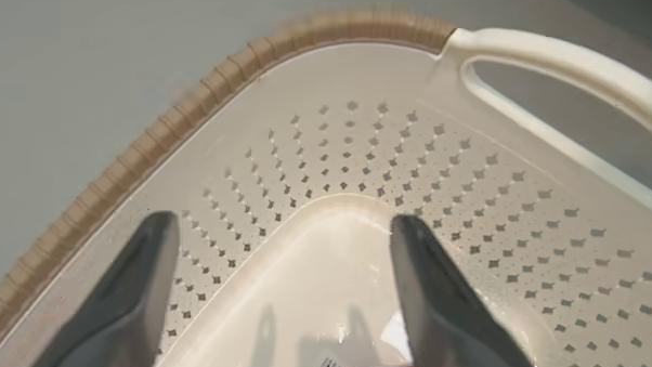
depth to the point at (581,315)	0.264 m
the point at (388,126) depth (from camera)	0.246 m
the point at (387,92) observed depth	0.224 m
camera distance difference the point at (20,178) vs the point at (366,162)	0.047 m
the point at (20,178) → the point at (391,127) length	0.242 m
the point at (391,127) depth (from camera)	0.247 m
